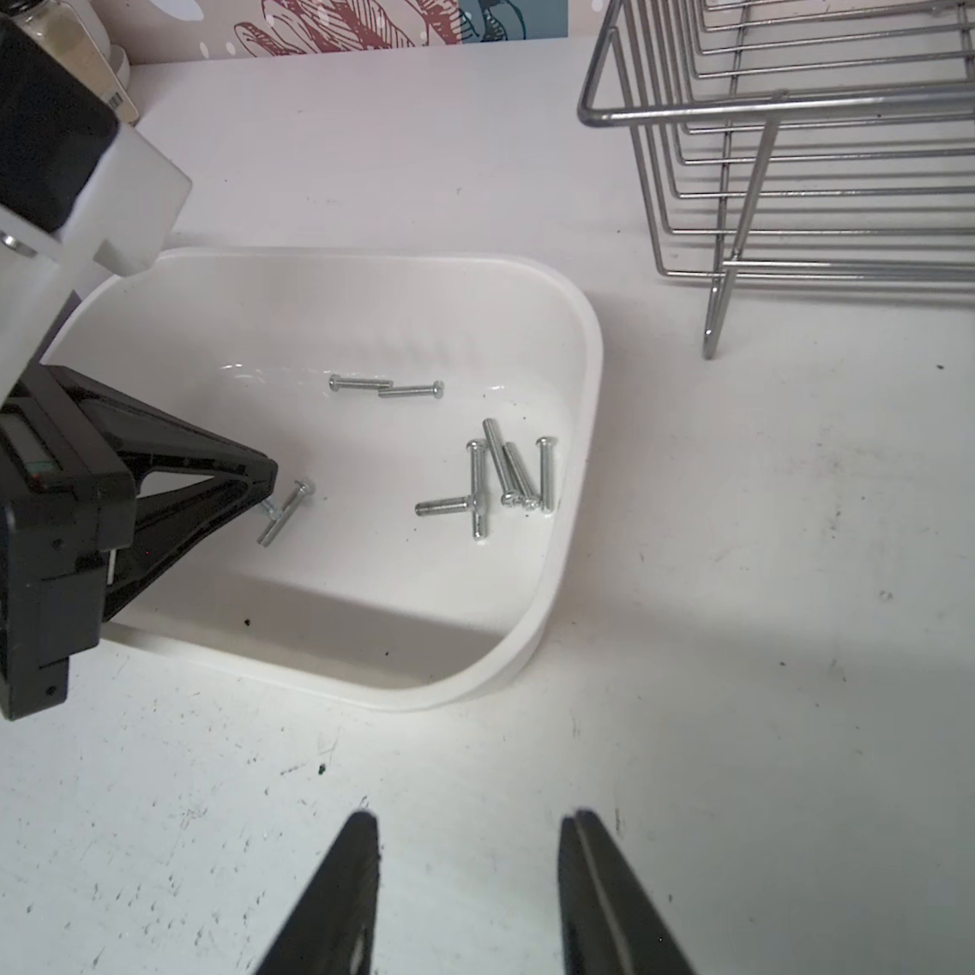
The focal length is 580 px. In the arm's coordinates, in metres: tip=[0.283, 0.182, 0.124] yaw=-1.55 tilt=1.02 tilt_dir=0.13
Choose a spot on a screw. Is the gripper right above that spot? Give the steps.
Screw: at (270, 533)
Where the gripper would land: (528, 864)
Offset right in the picture ≈ -0.113 m
Offset up in the picture ≈ 0.125 m
Picture right, in the arm's axes = (cos(yaw), sin(yaw)) = (cos(-1.55), sin(-1.55)) = (0.021, -1.000)
Picture up, in the arm's axes = (-sin(yaw), cos(yaw)) = (1.000, 0.021)
Move = offset right * picture right + offset up * picture up = -0.113 * (0.021, -1.000) + 0.125 * (1.000, 0.021) = (0.123, 0.116) m
Target = tip + move = (0.283, 0.182) + (0.123, 0.116) = (0.406, 0.298) m
Distance to move = sqrt(0.123^2 + 0.116^2) = 0.169 m
Lined up (within 0.02 m)? 0.169 >= 0.02, so no
